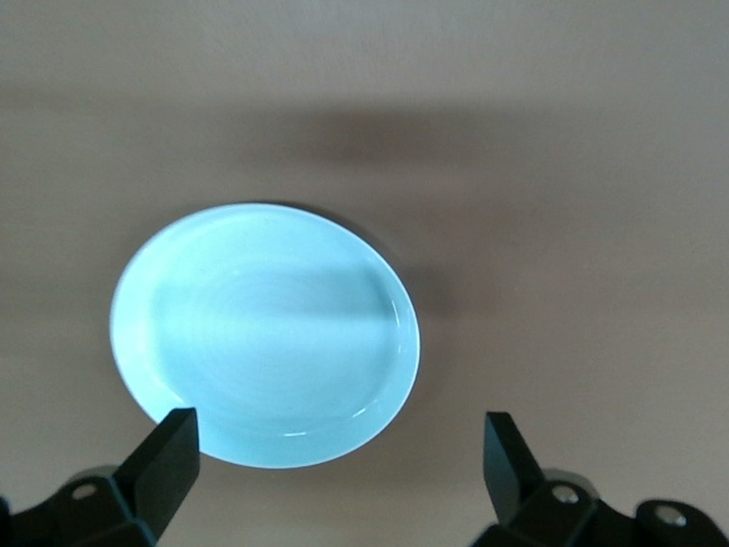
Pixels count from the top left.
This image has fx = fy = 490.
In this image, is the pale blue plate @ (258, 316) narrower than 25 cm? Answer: yes
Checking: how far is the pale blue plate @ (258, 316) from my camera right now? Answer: Depth: 30.7 cm.
